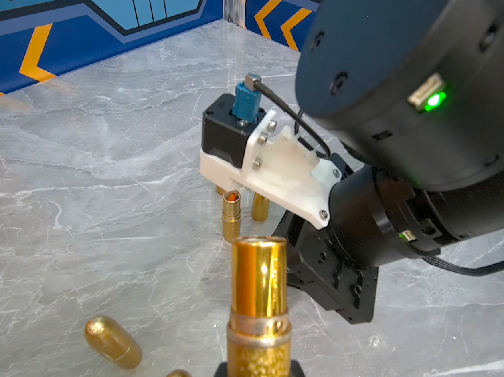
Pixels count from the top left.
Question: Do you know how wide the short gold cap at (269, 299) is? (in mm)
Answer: 15 mm

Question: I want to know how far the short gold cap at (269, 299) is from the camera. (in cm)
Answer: 7.1 cm

